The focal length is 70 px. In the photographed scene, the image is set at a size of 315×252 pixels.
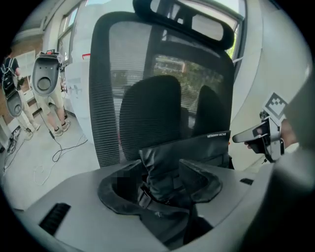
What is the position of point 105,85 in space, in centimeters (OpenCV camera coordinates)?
(-10.4, -7.6, 11.6)

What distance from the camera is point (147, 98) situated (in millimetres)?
148

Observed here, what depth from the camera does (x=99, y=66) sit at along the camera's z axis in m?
0.099

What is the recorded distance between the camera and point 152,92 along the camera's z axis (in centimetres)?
14.9

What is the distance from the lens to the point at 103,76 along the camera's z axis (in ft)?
0.360

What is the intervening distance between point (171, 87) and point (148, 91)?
5.5 cm

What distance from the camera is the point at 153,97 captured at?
15.2 centimetres

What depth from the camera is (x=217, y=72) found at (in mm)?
559

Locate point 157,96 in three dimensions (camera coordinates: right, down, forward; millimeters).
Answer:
(-2, -62, 154)

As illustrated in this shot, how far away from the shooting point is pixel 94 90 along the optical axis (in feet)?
0.353

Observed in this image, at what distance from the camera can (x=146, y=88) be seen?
14.3cm

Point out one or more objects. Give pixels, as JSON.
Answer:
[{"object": "black bag", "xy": [207, 145]}]
